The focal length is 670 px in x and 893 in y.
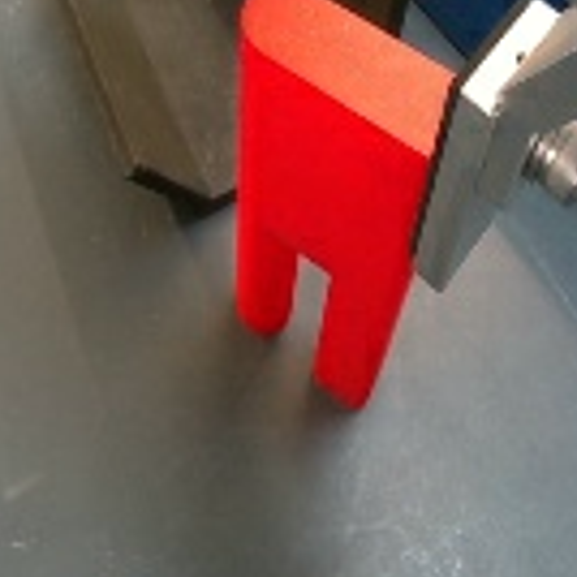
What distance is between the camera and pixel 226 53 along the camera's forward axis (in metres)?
0.268

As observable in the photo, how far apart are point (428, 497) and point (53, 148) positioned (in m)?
0.164

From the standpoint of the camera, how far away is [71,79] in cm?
26.6

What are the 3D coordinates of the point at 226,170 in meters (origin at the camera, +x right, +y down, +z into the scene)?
(-0.023, -0.033, 0.246)

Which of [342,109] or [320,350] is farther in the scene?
[320,350]

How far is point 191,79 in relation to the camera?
262 mm

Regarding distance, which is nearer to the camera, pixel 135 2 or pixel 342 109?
pixel 342 109

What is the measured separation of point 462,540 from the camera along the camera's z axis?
8.30 inches

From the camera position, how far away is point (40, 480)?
0.678 ft

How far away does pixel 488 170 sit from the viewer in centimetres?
12.2

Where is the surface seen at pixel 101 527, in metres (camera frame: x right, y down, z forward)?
(-0.056, 0.053, 0.203)

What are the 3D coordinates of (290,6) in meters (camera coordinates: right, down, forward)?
(0.000, -0.048, 0.149)

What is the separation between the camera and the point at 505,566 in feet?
0.685

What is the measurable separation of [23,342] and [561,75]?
0.597 feet

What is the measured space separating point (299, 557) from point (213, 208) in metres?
0.097

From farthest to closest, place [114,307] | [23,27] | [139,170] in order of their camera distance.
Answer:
[23,27] → [114,307] → [139,170]

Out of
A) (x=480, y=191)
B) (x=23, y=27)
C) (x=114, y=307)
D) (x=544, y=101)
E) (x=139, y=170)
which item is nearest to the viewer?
(x=544, y=101)

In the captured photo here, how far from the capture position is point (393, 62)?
0.476ft

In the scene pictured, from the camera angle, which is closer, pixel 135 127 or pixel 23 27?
pixel 135 127

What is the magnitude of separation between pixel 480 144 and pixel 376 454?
11.6 centimetres

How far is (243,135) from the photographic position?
167mm

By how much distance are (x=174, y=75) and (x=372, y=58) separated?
135mm
